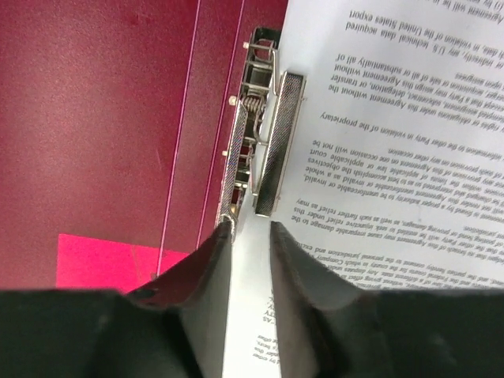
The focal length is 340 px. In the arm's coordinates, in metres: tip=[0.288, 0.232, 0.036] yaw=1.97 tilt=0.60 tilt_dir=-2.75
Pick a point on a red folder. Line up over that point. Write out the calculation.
Red folder: pixel (77, 88)
Spot straight below the gripper: (251, 210)
Error right in the image ~ -0.079 m
Error up in the image ~ 0.060 m
Image right, in the arm's axes = (cos(yaw), sin(yaw)) = (cos(1.97), sin(1.97)) = (-0.389, 0.921)
Image up, in the arm's axes = (-sin(yaw), cos(yaw)) = (-0.921, -0.389)
Move = error right * image right + error up * image up = -0.079 * (-0.389, 0.921) + 0.060 * (-0.921, -0.389) = (-0.025, -0.096) m
Goal = tip + move = (0.288, 0.232) + (-0.025, -0.096) = (0.263, 0.136) m
Distance to move = sqrt((-0.025)**2 + (-0.096)**2) = 0.099 m
Already lined up (within 0.02 m)? 0.099 >= 0.02, so no
